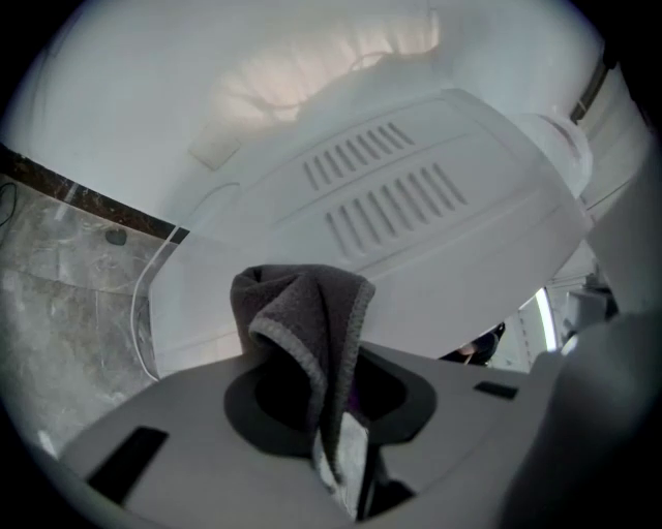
Prompt: How far is the vented white panel at (x=393, y=201) from me, looking through this camera (inches)? Just the number.
Response: 5.2

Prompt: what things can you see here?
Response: a grey cloth, a white vented panel, a white cable, a gripper and a grey floor

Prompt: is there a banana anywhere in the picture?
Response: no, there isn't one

Prompt: Is the surface at (x=229, y=148) farther from the camera than the surface at (x=215, y=189), or is it the other way around?
Response: surface at (x=215, y=189)

Prompt: Pick the nearer of the surface at (x=405, y=149) and the surface at (x=473, y=221).
Response: surface at (x=473, y=221)

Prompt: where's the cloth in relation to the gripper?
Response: the cloth is held in the gripper, sticking out of its opening.

Prompt: Tell me the depth offset from the surface at (x=421, y=165) to the surface at (x=213, y=185). Answer in inches. Just the number.
Response: 8.0

